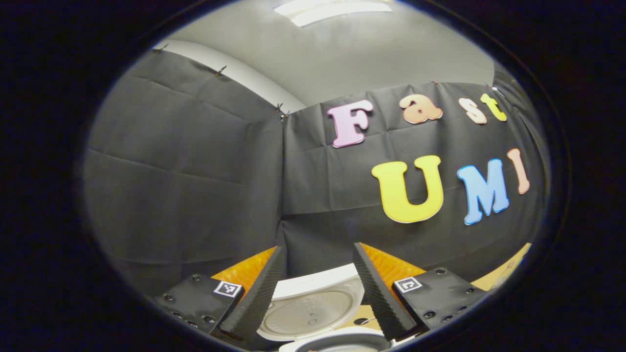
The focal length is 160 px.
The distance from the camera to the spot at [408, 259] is 52.6 centimeters.
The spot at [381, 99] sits 83.6 centimeters from the camera.
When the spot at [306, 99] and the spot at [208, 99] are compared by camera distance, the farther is the spot at [306, 99].
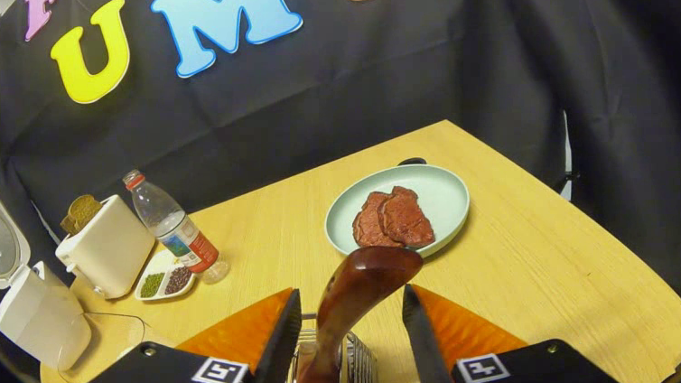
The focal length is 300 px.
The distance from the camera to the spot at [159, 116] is 65.0 centimeters.
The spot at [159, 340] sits 31.7 centimeters from the camera.
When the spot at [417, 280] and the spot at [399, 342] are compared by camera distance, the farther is the spot at [417, 280].
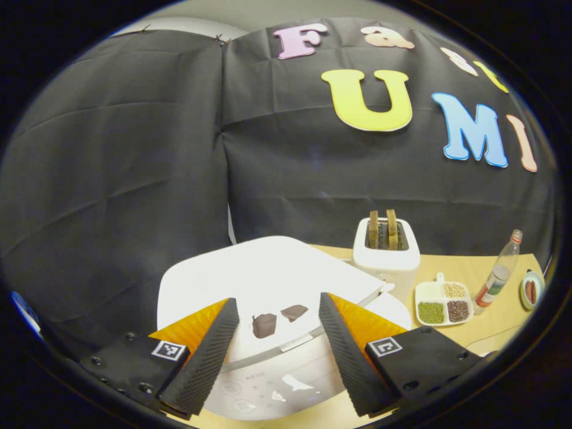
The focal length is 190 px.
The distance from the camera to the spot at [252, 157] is 64.2 centimeters.
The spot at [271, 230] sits 73.9 centimeters from the camera.
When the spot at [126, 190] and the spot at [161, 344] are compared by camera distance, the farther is the spot at [126, 190].
